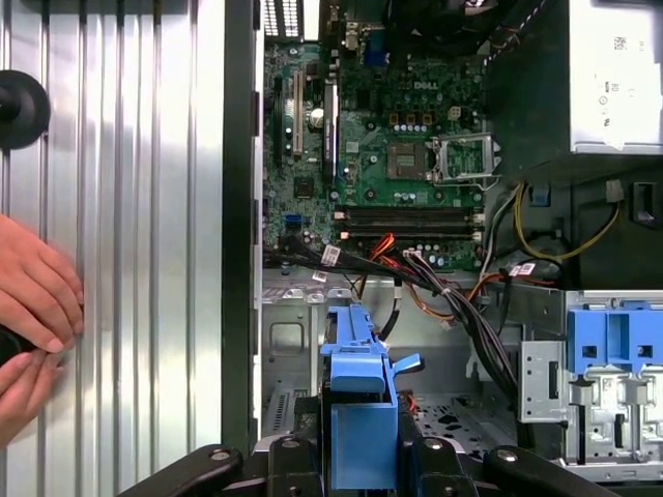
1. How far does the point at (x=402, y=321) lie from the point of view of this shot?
Approximately 45.9 centimetres.
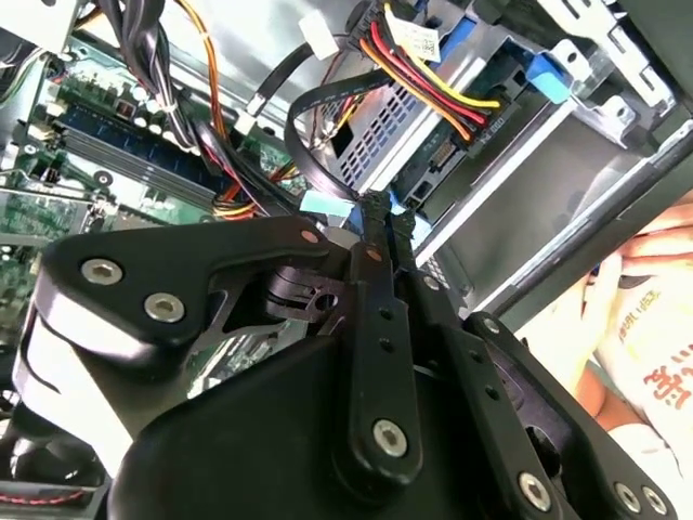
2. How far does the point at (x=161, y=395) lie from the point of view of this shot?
Approximately 6.9 centimetres.
